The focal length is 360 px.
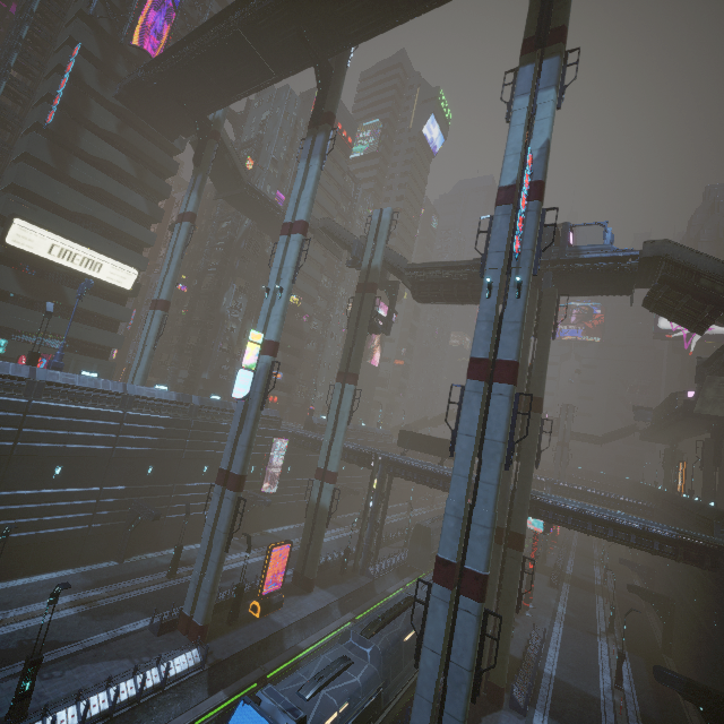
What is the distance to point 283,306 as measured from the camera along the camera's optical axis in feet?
82.2

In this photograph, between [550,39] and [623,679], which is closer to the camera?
[550,39]

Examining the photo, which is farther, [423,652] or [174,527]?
[174,527]

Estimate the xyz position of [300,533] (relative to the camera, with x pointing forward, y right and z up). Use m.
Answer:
(44.72, -7.62, -21.17)

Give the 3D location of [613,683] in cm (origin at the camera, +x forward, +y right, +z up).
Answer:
(2702, 1878, -2402)

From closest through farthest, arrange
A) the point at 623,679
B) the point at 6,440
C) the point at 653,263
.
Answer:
the point at 6,440 < the point at 653,263 < the point at 623,679

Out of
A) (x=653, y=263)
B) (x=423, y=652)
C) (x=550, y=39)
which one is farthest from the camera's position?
(x=653, y=263)

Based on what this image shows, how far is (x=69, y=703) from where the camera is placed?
1656cm

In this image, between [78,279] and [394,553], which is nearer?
[78,279]

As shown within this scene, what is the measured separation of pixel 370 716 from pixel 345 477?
132 feet

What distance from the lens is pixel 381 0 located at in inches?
904

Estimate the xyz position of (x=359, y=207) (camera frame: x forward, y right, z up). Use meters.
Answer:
(74.06, -0.58, 31.59)

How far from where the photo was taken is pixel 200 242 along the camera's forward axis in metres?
56.0

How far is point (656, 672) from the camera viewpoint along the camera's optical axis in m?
20.8

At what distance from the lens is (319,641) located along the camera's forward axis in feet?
85.4

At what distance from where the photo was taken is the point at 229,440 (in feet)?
80.3

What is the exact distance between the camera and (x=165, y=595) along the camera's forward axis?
26219 millimetres

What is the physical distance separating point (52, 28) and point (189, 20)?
14.0 meters

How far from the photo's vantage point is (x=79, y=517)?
27109mm

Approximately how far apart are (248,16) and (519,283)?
27.6 meters

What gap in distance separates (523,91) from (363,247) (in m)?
20.8

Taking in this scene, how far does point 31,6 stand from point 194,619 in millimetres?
54217

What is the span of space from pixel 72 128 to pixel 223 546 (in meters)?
39.7
